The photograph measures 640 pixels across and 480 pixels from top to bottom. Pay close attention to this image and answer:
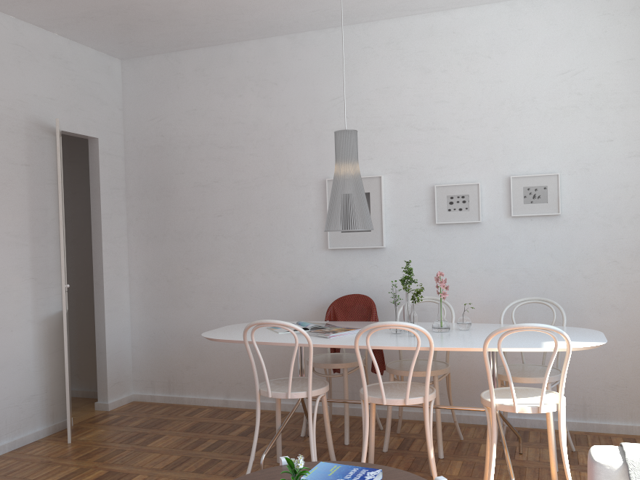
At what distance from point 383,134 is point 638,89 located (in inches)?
66.1

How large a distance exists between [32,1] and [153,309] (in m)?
2.52

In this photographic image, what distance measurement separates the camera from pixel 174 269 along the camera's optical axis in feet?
17.5

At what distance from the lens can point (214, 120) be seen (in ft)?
17.0

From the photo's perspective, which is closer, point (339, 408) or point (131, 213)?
point (339, 408)

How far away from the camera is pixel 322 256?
489 cm

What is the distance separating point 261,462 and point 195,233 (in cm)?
221

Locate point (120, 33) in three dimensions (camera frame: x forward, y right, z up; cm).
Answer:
(478, -148, 154)

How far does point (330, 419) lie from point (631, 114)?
2896mm

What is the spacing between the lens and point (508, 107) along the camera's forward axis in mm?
4425

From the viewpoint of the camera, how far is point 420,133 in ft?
15.2

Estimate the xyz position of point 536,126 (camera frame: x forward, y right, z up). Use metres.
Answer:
(4.37, 1.46, 0.76)

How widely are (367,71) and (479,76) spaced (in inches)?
31.8

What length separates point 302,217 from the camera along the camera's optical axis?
4940 millimetres

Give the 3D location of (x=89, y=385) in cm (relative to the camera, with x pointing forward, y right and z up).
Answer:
(563, -203, -128)

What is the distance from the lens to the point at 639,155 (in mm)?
4161

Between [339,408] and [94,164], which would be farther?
[94,164]

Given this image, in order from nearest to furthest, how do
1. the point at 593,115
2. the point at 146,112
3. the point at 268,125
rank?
the point at 593,115, the point at 268,125, the point at 146,112

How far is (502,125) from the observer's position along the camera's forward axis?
14.6 ft

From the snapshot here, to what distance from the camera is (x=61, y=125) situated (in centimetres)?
477

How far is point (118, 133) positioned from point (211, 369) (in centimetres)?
212

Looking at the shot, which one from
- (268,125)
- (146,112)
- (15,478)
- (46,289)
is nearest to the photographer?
(15,478)

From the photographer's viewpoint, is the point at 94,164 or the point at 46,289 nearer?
the point at 46,289
